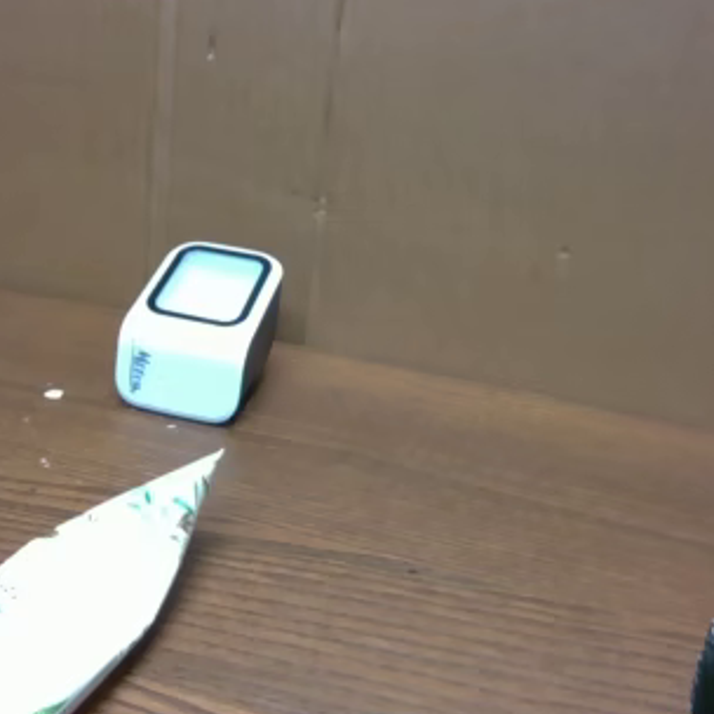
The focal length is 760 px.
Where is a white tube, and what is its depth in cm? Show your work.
Location: (50, 625)
Endpoints: (19, 552), (128, 652)
Apparent span = √((128 − 19)² + (652 − 552)²) = 148 px
Actual span ≈ 6.1 cm
Depth = focal length × actual span / apparent span = 760 × 6.1 / 148 = 31.3 cm
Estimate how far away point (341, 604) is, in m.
0.374
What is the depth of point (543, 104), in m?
0.553
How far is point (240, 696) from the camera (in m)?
0.317
